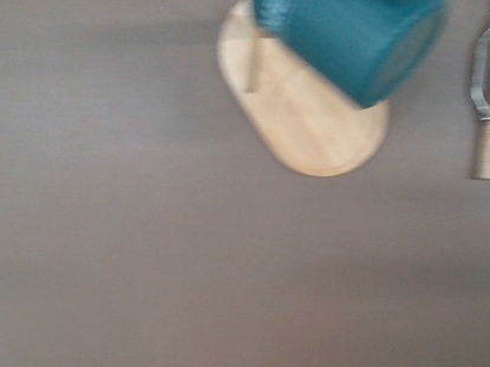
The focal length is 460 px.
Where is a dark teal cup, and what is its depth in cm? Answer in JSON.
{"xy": [363, 20], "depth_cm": 27.4}
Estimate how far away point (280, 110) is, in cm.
52.3
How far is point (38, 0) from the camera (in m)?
0.514
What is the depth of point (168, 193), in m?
0.557
